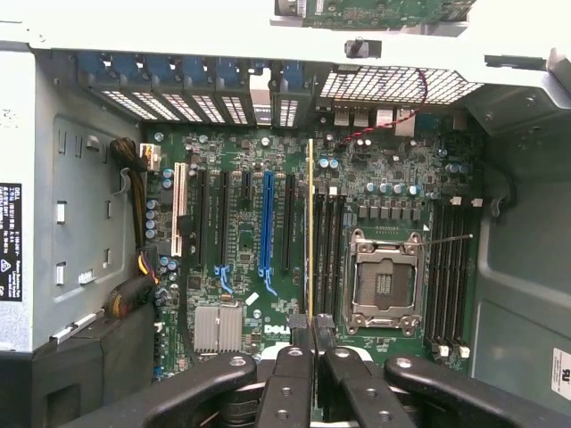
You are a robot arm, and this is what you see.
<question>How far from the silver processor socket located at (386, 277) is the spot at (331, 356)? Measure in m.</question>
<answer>About 0.245 m, straight-line.</answer>
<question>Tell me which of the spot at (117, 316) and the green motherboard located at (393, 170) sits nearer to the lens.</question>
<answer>The closer one is the spot at (117, 316).</answer>
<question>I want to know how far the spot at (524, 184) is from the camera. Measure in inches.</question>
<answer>11.4 in or so.</answer>
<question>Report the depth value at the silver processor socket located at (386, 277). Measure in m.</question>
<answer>It's 0.339 m away.</answer>
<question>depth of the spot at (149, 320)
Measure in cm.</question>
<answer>30.3 cm or so.</answer>
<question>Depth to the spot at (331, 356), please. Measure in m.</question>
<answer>Approximately 0.110 m.</answer>
